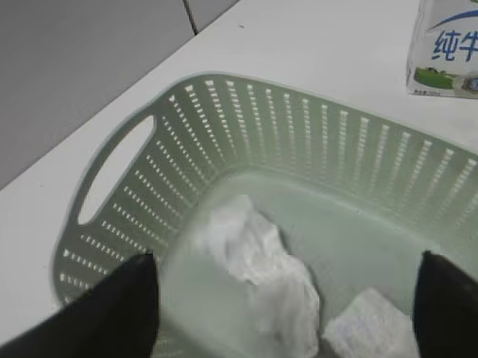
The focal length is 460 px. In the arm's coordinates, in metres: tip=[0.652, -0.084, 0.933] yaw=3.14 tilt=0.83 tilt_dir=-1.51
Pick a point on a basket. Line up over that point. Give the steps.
Basket: at (363, 191)
Going straight down, the gripper lands at: (300, 351)
Error right in the picture ≈ 0.042 m
Error up in the picture ≈ 0.095 m
Picture right, in the arm's axes = (cos(yaw), sin(yaw)) = (cos(3.14), sin(3.14)) = (-1.000, 0.002)
Picture up, in the arm's axes = (-sin(yaw), cos(yaw)) = (-0.002, -1.000)
Move = error right · picture right + error up · picture up = 0.042 · (-1.000, 0.002) + 0.095 · (-0.002, -1.000) = (-0.042, -0.095) m
Target = tip + move = (0.652, -0.084) + (-0.042, -0.095) = (0.610, -0.179) m
Distance to move = √((-0.042)² + (-0.095)²) = 0.104 m
Lined up already (within 0.02 m)? 0.104 ≥ 0.02, so no
